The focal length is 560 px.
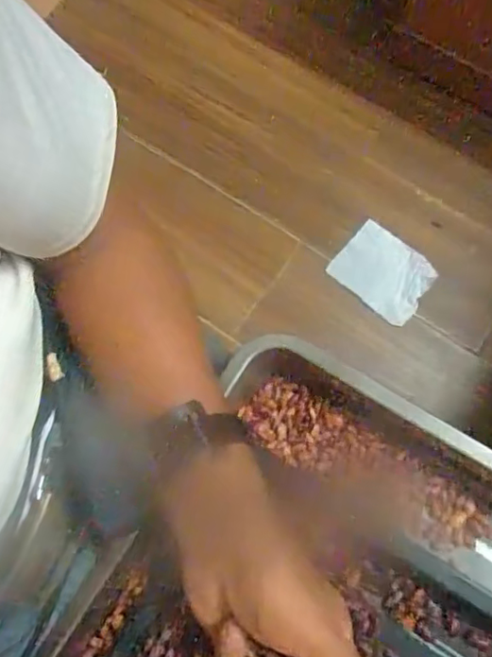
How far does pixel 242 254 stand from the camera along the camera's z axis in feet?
2.999

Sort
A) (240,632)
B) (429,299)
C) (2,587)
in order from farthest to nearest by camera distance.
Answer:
(429,299) > (2,587) > (240,632)

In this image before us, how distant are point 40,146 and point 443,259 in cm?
75.8

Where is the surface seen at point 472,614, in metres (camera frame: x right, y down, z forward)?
(0.141, 0.176, 0.357)

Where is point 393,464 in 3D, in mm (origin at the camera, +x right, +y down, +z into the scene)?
(104, 93, 397)

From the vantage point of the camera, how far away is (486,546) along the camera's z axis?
0.373 meters

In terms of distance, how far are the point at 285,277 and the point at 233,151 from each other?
0.875 feet

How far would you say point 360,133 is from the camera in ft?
3.087

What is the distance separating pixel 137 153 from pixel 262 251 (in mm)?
273

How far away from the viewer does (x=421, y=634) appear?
361mm

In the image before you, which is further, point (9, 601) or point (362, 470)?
point (362, 470)

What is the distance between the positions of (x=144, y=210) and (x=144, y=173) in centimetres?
6.4

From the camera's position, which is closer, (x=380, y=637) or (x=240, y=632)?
(x=240, y=632)

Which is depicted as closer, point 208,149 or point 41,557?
point 41,557

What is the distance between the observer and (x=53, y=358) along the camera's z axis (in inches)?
13.74

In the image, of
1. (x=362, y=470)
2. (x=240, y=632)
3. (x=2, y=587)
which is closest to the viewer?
(x=240, y=632)

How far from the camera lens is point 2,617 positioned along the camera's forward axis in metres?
0.352

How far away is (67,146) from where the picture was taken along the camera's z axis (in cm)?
30.5

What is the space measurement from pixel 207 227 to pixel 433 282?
14.72 inches

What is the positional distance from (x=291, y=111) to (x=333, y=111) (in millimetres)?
76

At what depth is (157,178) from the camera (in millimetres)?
919

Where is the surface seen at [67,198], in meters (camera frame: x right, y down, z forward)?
(-0.101, -0.076, 0.315)

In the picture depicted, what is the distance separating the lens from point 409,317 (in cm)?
88.4
